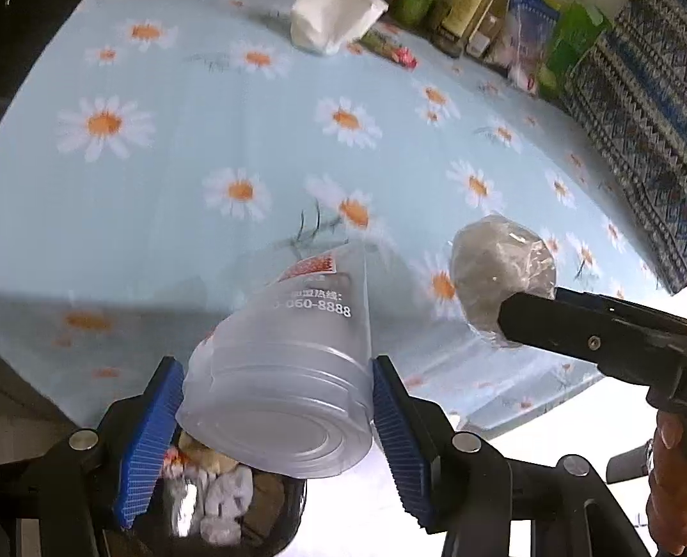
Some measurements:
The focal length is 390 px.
Depth reading at pixel (563,18)? Give it in cm. Format: JSON

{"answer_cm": 52.6}

What's the z-distance of pixel (168,21) from the camera? Give it in cm. Format: JSON

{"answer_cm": 28.7}

Tell me the distance from the viewpoint to pixel (585,59). Give it in cm. Format: JSON

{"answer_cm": 65.3}

Estimate the true distance between pixel (563,18) and pixel (22,117). Give it in cm. Format: JSON

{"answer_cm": 80.6}

Estimate how far from the lens pixel (394,23) is. Give it in cm. Format: JSON

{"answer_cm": 49.5}

What's the depth of pixel (361,414) in this frame? Give it in cm. Format: JSON

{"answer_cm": 10.3}

Give me the depth of pixel (373,183). Give it in cm. Format: JSON

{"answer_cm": 27.8}

Could you estimate how far pixel (22,117) is from the camera? Give it in cm. Format: JSON

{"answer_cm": 17.7}

